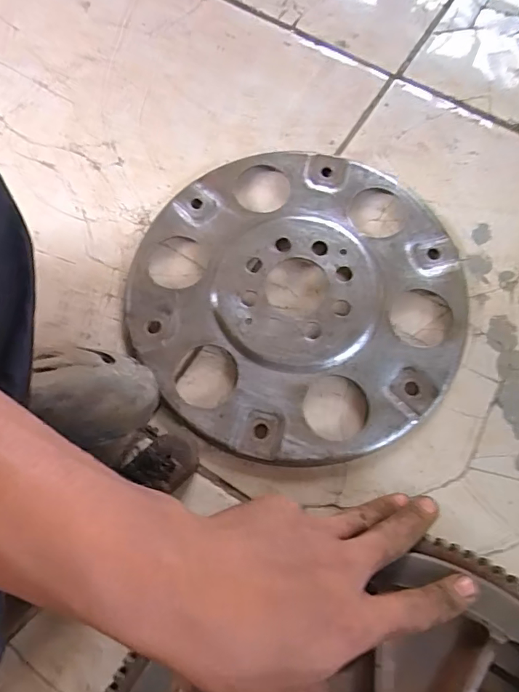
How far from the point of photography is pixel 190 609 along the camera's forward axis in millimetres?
191

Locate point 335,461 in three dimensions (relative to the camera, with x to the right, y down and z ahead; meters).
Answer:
(0.054, 0.082, 0.352)

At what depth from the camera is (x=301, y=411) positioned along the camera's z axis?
357 mm

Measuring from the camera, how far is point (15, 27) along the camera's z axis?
1.612ft

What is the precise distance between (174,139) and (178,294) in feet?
0.533

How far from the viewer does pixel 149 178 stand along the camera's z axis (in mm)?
440

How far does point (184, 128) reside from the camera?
0.459m

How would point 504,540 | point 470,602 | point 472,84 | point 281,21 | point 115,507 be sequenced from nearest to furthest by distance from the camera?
1. point 115,507
2. point 470,602
3. point 504,540
4. point 472,84
5. point 281,21

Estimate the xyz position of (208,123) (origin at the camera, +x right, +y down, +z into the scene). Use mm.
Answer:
(-47, -205, 458)

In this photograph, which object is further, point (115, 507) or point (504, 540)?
point (504, 540)

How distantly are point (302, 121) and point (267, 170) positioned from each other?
0.067 metres

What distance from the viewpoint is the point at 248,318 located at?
1.236ft

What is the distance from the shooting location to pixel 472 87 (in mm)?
443

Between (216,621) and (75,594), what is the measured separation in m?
0.056

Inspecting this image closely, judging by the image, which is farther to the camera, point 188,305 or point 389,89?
point 389,89

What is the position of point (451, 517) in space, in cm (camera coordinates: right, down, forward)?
(13.3, 11.9, 34.2)

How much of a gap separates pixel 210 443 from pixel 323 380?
0.313 ft

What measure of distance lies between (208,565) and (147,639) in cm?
3.4

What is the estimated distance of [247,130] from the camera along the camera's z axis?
45.3 centimetres

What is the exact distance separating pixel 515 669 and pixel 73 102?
0.571 m

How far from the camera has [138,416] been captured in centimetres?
29.8

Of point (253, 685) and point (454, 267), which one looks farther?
point (454, 267)

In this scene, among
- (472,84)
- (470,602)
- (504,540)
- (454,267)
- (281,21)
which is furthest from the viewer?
(281,21)
